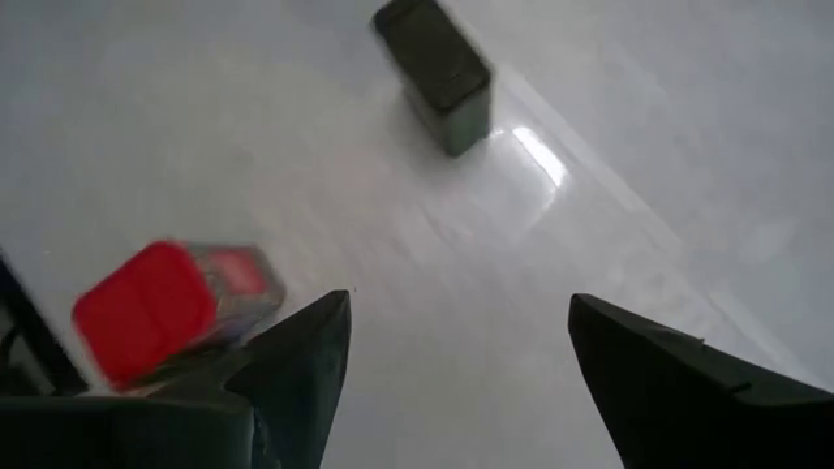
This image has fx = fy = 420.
In which direction, right or left, would the red-lidded spice tin at (163, 306) travel across the frame if it were brought toward the middle?
A. right
B. left
Answer: A
To centre the red-lidded spice tin at (163, 306) in the frame, would a right or left pan of the camera help?
A. right
B. left
Answer: B
